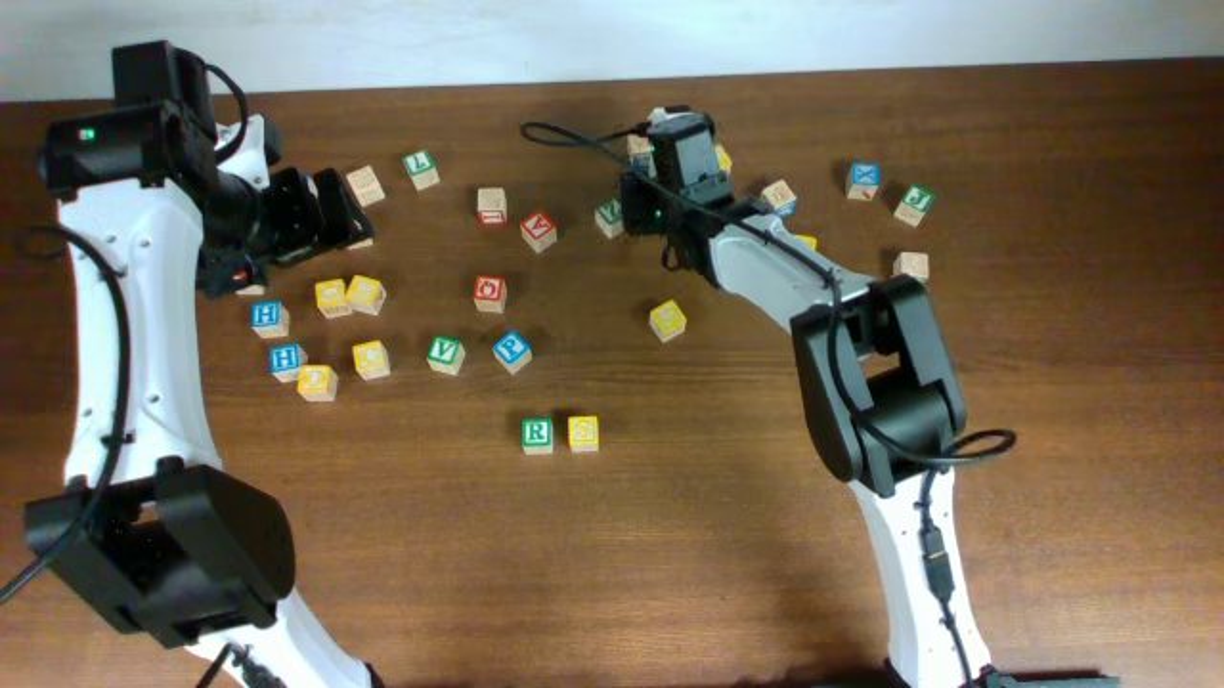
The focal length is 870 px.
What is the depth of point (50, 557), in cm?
43.8
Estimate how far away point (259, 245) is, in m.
0.671
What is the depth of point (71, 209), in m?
0.499
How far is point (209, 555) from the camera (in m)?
0.462
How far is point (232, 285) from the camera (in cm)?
73.3
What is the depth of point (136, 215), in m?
0.497
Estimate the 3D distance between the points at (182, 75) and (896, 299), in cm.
51.7
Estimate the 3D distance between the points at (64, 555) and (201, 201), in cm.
22.8
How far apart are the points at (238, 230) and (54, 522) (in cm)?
27.0
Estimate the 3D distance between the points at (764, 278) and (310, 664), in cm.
43.4
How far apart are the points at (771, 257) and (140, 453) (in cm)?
45.7
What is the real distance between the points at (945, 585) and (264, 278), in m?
0.623
